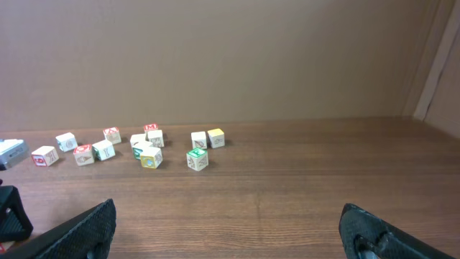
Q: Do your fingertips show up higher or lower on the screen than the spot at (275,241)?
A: higher
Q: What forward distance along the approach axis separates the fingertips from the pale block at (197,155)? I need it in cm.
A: 30 cm
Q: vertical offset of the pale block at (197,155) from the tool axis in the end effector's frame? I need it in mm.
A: 154 mm down
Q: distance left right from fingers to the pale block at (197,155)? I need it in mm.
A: 59 mm left
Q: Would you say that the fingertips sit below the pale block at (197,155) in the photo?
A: yes
